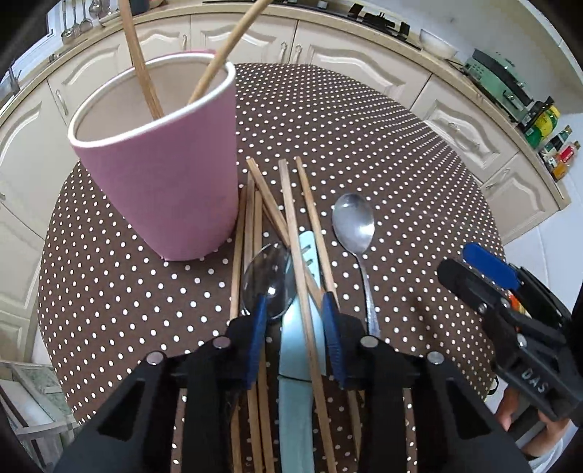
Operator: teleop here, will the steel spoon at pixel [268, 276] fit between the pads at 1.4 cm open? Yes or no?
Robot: no
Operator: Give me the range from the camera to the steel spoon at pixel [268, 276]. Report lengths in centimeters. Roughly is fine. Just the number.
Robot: 13
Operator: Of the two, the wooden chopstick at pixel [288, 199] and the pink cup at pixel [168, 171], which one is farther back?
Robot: wooden chopstick
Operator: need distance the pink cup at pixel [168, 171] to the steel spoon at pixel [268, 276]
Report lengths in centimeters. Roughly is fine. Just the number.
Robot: 9
